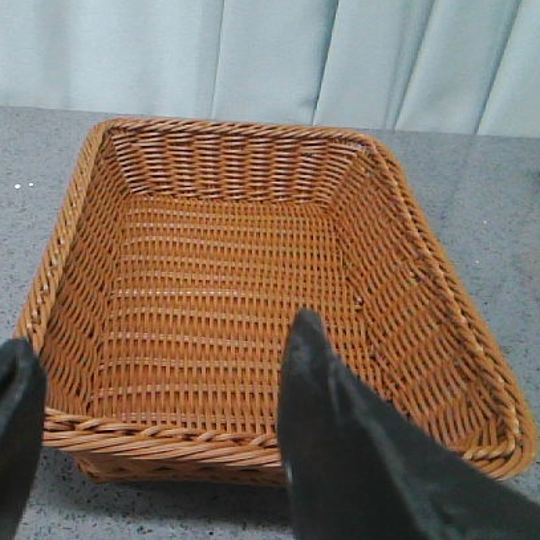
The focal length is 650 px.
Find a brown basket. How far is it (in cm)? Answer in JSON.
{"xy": [202, 230], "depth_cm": 51.3}
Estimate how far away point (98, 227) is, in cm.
45.7
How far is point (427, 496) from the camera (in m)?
0.07
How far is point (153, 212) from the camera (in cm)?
52.9
